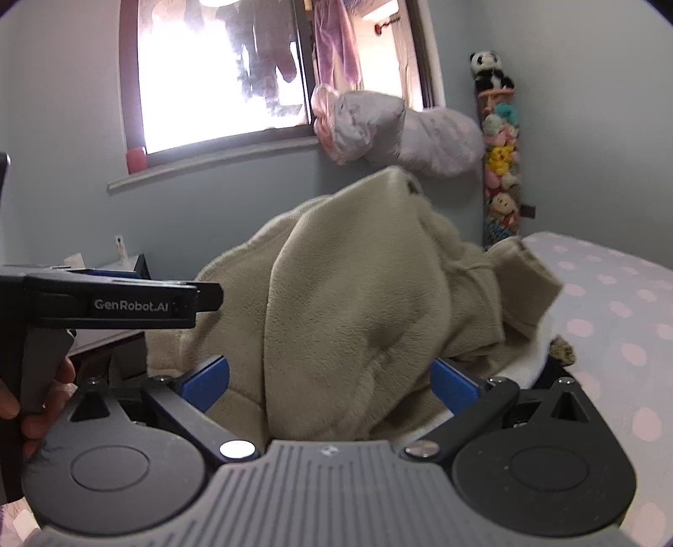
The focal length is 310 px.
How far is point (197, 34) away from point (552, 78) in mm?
2017

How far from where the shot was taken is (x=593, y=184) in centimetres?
131.9

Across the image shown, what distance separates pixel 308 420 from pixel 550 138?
2.105 m

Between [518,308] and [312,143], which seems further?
[312,143]

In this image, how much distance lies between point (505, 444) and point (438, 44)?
2103 millimetres

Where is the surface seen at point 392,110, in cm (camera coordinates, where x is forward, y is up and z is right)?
(123.3, 75.8, 25.1)

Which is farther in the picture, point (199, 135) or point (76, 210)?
point (199, 135)

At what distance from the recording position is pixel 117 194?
1.128 metres

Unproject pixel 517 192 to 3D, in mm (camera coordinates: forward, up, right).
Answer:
(1769, 588, 1201)

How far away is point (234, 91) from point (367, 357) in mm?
1583

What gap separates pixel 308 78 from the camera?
1.444 meters

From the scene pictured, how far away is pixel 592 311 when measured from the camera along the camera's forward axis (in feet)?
1.746

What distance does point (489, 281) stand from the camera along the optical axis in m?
0.307

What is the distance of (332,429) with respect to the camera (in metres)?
0.179

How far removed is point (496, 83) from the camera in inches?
58.77

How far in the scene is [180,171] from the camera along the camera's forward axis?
48.45 inches

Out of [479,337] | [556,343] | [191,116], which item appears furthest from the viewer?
[191,116]

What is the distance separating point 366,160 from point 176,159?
3.114ft

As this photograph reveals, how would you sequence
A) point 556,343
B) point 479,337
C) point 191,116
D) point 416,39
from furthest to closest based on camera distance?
point 416,39 → point 191,116 → point 556,343 → point 479,337

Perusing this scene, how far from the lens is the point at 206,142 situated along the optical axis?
128.4 cm

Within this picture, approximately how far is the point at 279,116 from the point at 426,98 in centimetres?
92.5

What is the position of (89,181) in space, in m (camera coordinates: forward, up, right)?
(1.043, 0.446, -1.105)

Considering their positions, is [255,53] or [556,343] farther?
[255,53]
